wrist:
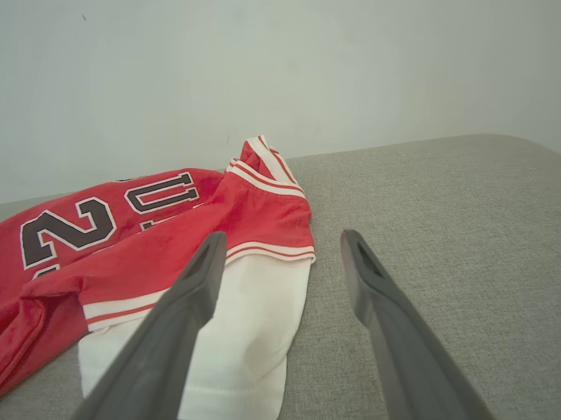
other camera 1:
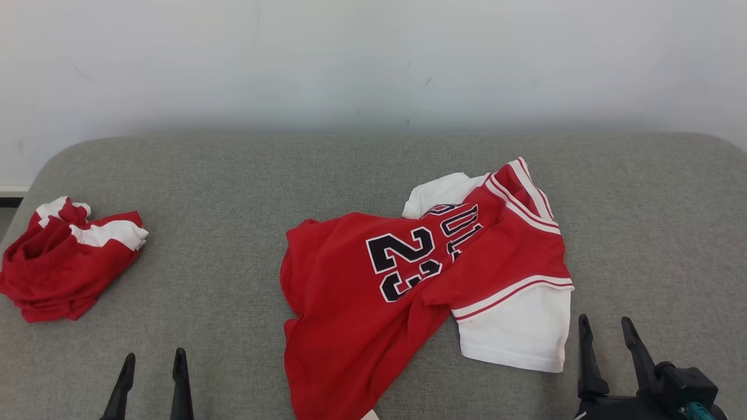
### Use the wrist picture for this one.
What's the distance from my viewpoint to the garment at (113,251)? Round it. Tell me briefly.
The distance between the lens and the garment at (113,251) is 22 cm.

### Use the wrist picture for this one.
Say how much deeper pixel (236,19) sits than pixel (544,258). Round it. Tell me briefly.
Pixel (236,19) sits deeper in the scene than pixel (544,258), by 32 cm.

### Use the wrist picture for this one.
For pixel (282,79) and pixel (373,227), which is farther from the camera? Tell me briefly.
Of pixel (282,79) and pixel (373,227), the one farther from the camera is pixel (282,79).

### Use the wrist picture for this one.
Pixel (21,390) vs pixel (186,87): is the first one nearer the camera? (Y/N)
Y

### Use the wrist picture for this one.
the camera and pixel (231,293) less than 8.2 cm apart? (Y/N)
N

